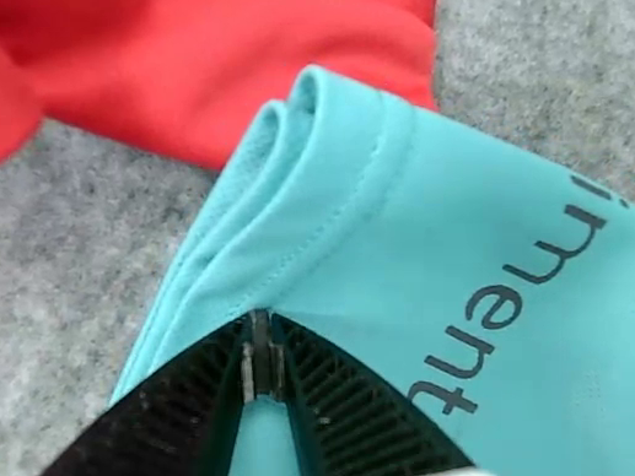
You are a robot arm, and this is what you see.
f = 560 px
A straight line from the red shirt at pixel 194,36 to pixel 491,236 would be 7.5 cm long.
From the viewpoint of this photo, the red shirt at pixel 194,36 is 10.3 cm away.
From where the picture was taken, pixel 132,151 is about 12.9 cm away.
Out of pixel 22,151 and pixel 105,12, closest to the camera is pixel 105,12.
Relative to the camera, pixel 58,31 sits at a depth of 9.8 cm.
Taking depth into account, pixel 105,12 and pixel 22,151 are 4.4 cm apart.
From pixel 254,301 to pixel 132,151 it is 4.5 cm.
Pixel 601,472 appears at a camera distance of 13.4 cm.
